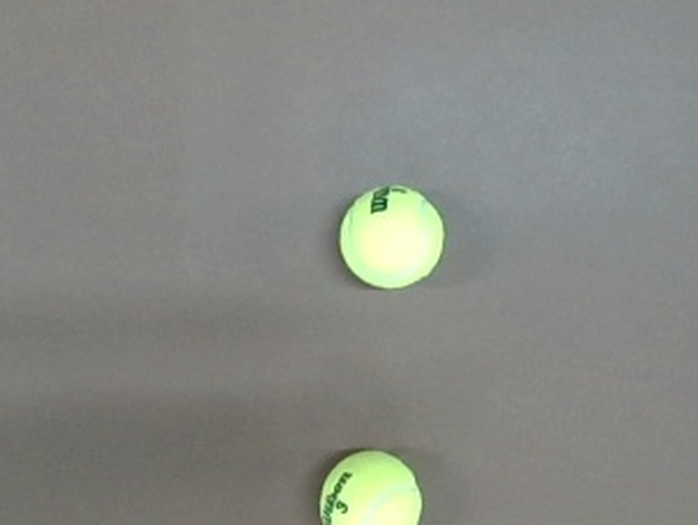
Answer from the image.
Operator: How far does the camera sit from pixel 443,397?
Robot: Close to 62.9 cm.
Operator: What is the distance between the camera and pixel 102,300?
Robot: I'd estimate 62.2 cm.
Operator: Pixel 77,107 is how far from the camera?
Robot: Its depth is about 61.2 cm.
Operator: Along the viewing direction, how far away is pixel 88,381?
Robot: 62.6 cm.
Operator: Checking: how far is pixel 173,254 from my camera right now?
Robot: Roughly 62.0 cm from the viewpoint.
